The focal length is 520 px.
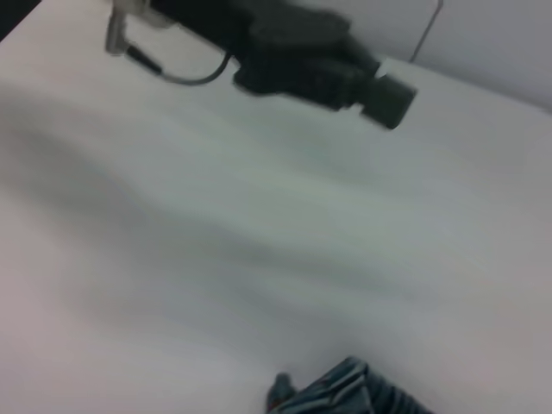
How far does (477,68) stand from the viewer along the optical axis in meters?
0.642

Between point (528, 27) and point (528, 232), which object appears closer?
point (528, 232)

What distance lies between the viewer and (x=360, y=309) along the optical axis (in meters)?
0.359

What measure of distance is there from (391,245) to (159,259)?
0.180m

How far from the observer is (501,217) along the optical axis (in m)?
0.477

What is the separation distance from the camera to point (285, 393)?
0.983ft

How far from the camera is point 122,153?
0.402 metres

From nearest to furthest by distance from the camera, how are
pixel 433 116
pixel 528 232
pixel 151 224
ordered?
pixel 151 224 → pixel 528 232 → pixel 433 116

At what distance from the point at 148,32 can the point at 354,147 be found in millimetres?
237

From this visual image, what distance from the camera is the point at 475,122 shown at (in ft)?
1.925

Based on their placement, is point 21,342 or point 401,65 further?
point 401,65

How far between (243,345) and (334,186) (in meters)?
0.176

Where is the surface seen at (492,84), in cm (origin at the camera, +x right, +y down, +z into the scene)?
(26.1, -15.4, 65.3)

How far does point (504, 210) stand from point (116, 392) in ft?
1.219

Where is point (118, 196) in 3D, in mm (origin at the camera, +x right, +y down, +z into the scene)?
(-115, -9, 371)

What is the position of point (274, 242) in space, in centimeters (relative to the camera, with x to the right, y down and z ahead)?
(-0.5, 2.5, 38.1)

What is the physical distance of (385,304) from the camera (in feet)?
1.211

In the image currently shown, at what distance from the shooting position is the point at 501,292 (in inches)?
16.12

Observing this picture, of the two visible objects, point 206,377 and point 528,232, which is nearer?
point 206,377

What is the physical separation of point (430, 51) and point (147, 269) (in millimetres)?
462

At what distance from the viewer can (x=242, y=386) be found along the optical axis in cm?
29.9

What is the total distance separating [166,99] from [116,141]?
7.5 cm

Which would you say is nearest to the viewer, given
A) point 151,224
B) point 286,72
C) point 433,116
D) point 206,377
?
point 286,72
